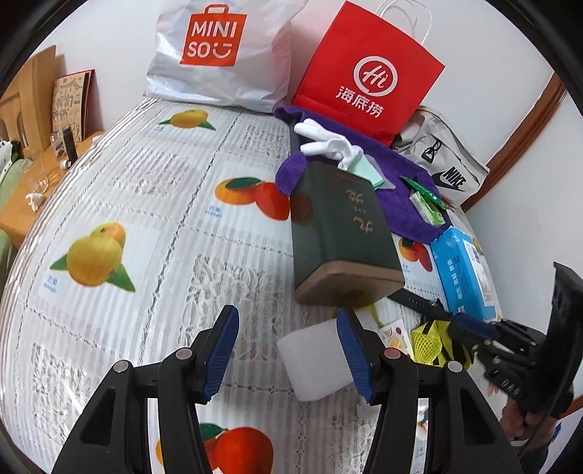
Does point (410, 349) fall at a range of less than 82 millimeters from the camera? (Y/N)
N.
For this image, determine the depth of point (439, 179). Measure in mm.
442
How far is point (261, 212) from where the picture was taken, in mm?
224
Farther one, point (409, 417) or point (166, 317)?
point (166, 317)
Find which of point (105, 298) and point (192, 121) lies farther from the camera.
point (192, 121)
